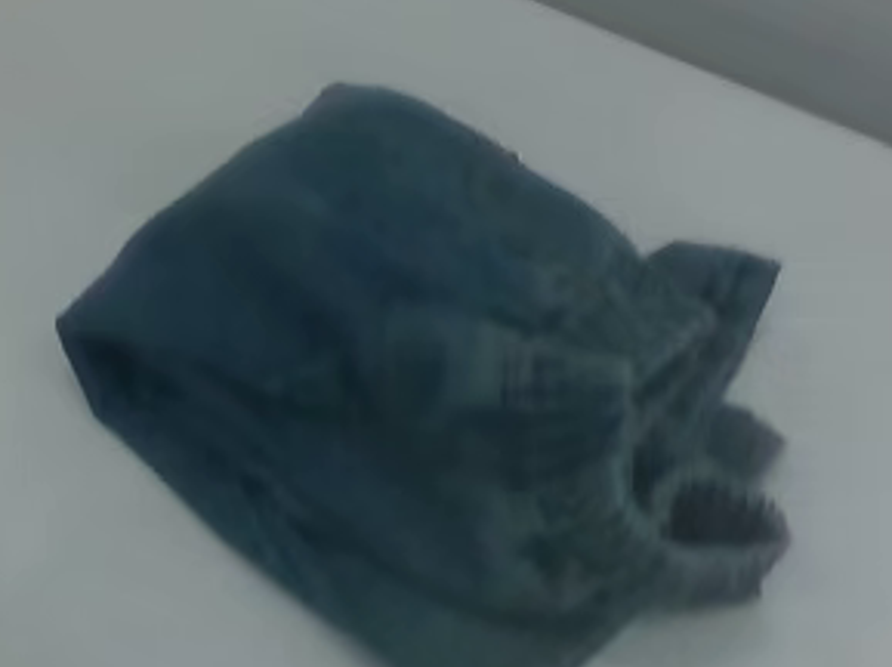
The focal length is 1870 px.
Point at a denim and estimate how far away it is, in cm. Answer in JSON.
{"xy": [396, 359], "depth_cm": 67.3}
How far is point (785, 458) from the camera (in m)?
0.736
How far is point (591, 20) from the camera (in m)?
0.966
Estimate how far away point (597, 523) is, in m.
0.620
